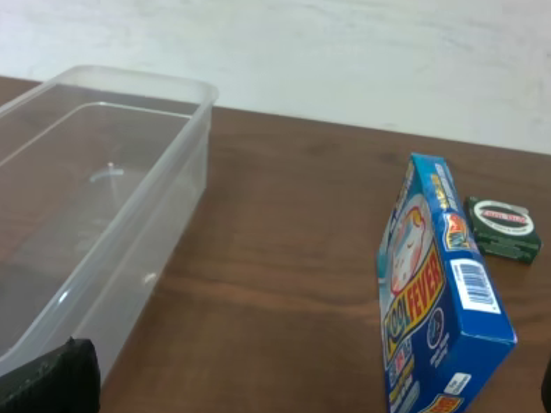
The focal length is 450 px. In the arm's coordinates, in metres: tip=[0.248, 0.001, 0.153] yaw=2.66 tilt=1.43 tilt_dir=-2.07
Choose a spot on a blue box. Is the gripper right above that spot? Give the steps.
Blue box: at (449, 335)
Where the gripper would land: below the picture
Gap right in the picture ≈ 0.068 m
Gap up in the picture ≈ 0.086 m
Picture right, in the arm's axes = (cos(yaw), sin(yaw)) = (cos(2.66), sin(2.66)) = (-0.886, 0.463)
Picture up, in the arm's axes = (-sin(yaw), cos(yaw)) = (-0.463, -0.886)
Move = gap right × picture right + gap up × picture up = 0.068 × (-0.886, 0.463) + 0.086 × (-0.463, -0.886) = (-0.100, -0.045) m
New position = tip + move = (0.248, 0.001) + (-0.100, -0.045) = (0.148, -0.044) m
Distance to move = √((-0.100)² + (-0.045)²) = 0.110 m
Lined up (within 0.02 m)? 0.110 ≥ 0.02, so no
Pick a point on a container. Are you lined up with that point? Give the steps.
Container: at (36, 209)
Where the gripper would land: below the picture
Gap right in the picture ≈ -0.212 m
Gap up in the picture ≈ 0.238 m
Picture right, in the arm's axes = (cos(yaw), sin(yaw)) = (cos(2.66), sin(2.66)) = (-0.886, 0.463)
Picture up, in the arm's axes = (-sin(yaw), cos(yaw)) = (-0.463, -0.886)
Move = gap right × picture right + gap up × picture up = -0.212 × (-0.886, 0.463) + 0.238 × (-0.463, -0.886) = (0.078, -0.309) m
New position = tip + move = (0.248, 0.001) + (0.078, -0.309) = (0.326, -0.308) m
Distance to move = √(0.078² + (-0.309)²) = 0.319 m
Lined up (within 0.02 m)? 0.319 ≥ 0.02, so no
